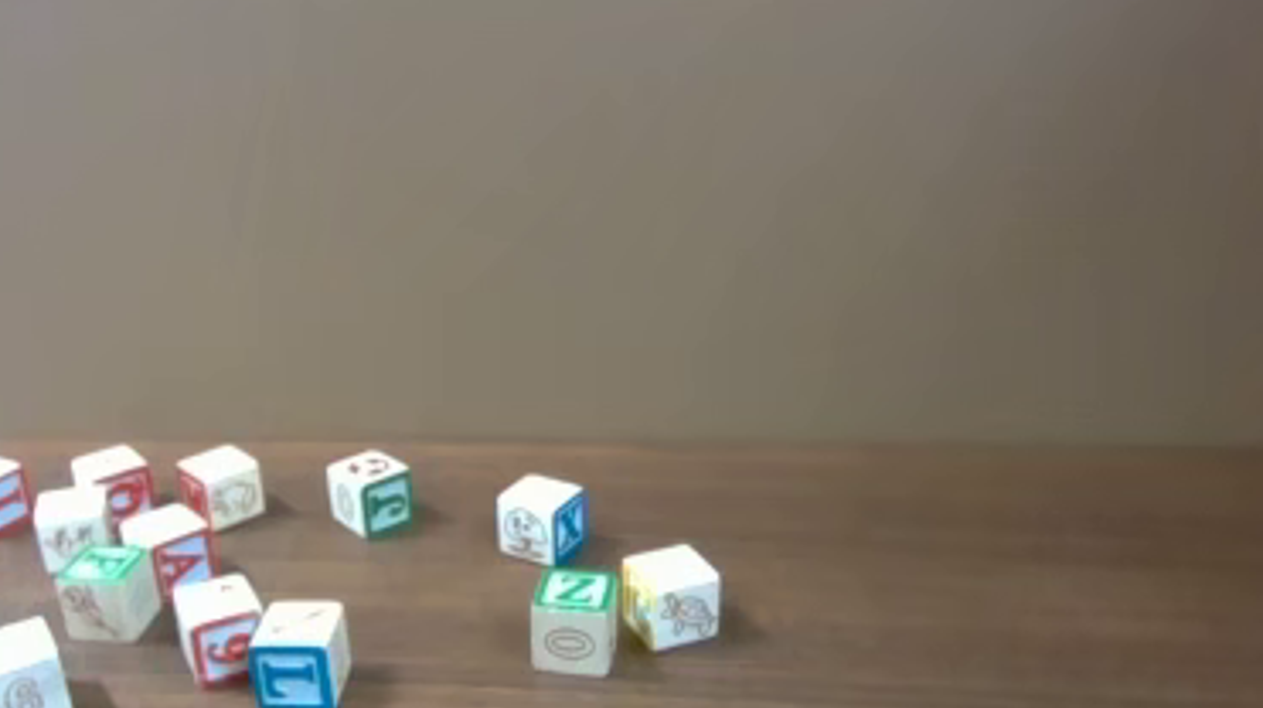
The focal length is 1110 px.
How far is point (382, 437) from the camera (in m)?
0.652
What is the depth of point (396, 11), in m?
0.548
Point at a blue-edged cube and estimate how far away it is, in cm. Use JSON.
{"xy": [297, 645], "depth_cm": 40.8}
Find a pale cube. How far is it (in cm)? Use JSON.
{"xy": [11, 658], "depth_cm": 40.1}
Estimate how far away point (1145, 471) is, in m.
0.591
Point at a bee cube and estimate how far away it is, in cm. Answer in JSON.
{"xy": [110, 590], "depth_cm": 45.4}
